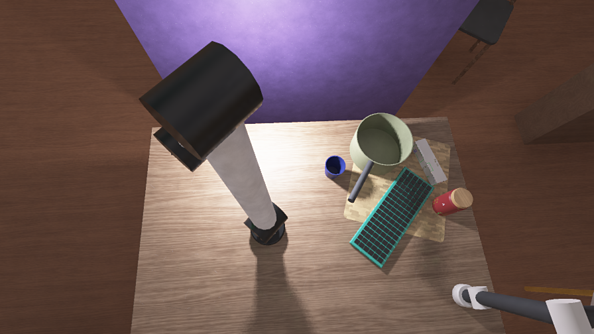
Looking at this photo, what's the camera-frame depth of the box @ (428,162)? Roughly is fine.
1076 mm
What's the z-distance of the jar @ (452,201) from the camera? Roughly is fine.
941 mm
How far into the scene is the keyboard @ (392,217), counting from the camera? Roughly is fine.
1027 mm
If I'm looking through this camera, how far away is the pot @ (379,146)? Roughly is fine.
1127 mm
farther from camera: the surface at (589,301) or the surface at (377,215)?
The surface at (589,301)
